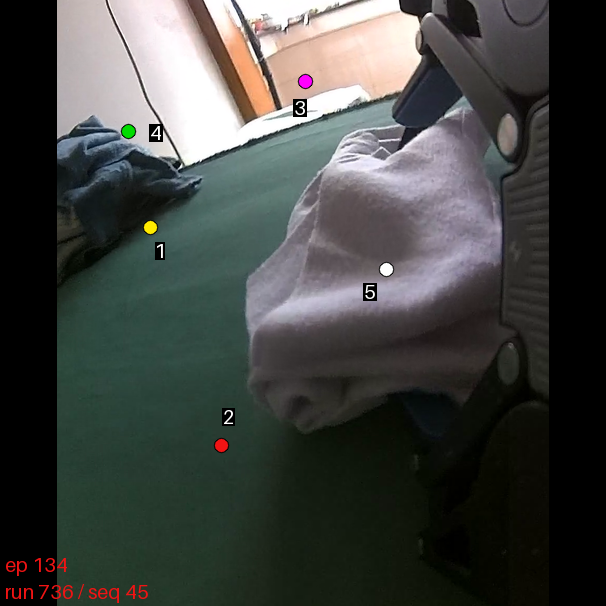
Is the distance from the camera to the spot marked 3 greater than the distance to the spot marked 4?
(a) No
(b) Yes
b
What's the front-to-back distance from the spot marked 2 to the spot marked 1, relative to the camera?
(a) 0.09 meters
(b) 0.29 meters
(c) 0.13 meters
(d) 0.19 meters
b
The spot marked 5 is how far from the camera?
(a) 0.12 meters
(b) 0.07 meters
a
